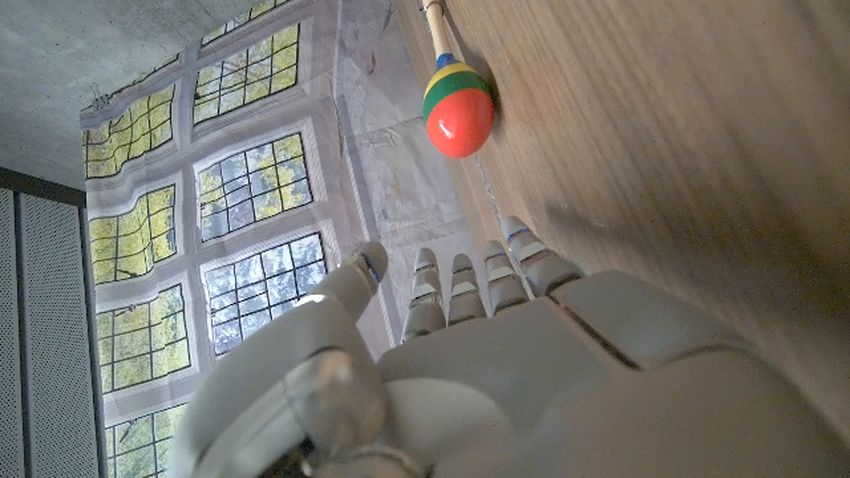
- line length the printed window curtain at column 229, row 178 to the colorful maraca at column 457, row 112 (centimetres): 66
